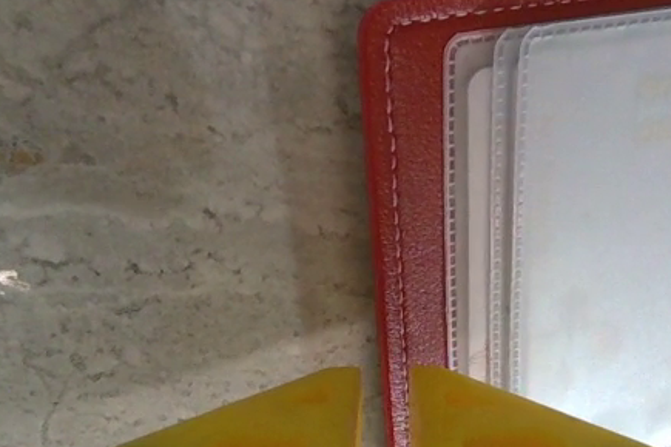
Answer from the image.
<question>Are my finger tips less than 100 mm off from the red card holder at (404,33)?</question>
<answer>yes</answer>
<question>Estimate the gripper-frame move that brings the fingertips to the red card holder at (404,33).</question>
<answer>3 mm right, 52 mm up, 18 mm forward</answer>
